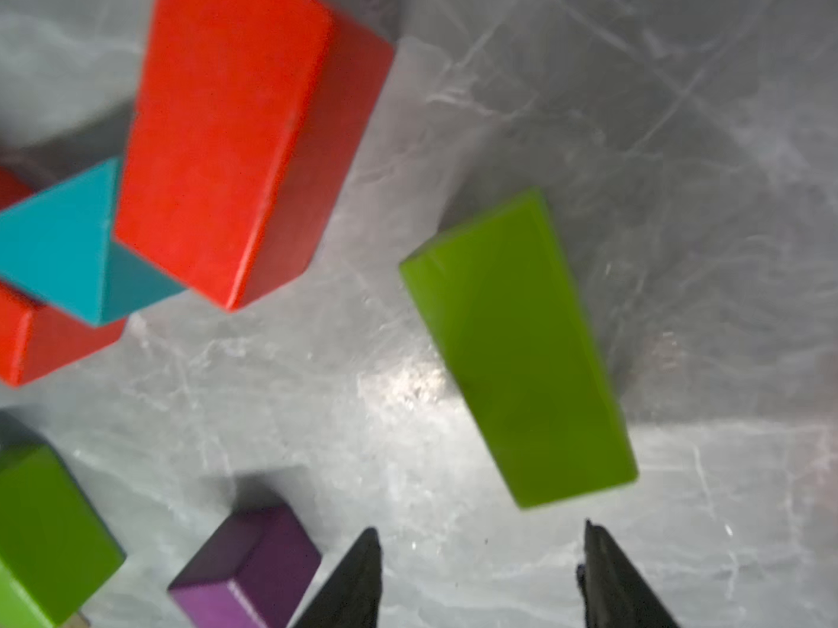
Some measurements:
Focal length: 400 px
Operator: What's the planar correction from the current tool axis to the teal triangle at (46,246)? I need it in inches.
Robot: left: 3.7; up: 2.5
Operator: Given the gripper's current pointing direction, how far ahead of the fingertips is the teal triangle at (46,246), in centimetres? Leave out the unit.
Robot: 2.3
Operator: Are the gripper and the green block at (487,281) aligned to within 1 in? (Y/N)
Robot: N
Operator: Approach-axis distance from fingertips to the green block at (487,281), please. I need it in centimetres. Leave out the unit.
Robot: 0.9
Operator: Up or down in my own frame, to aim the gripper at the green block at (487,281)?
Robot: up
